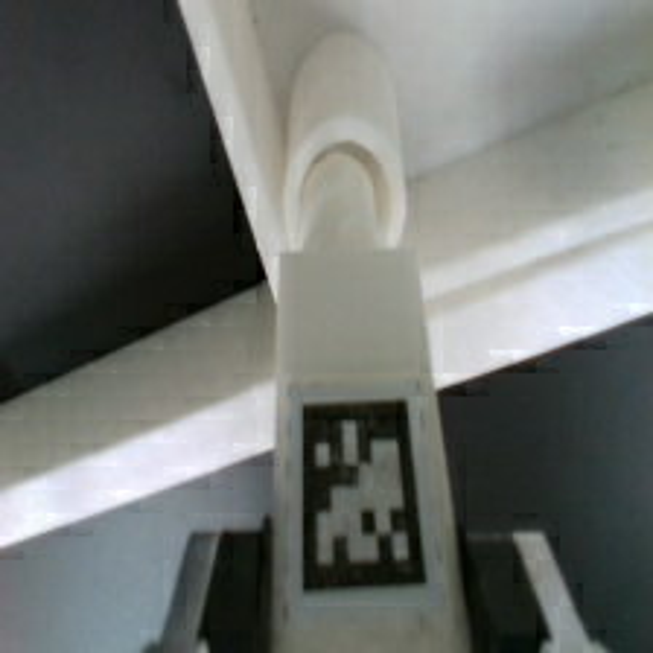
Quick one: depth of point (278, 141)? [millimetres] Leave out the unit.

141

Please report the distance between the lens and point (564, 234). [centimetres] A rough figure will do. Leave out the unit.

13

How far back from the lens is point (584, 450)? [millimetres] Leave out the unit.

220

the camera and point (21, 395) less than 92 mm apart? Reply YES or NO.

NO

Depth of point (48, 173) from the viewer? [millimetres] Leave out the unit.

157

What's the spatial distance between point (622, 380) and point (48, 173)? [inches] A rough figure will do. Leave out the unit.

9

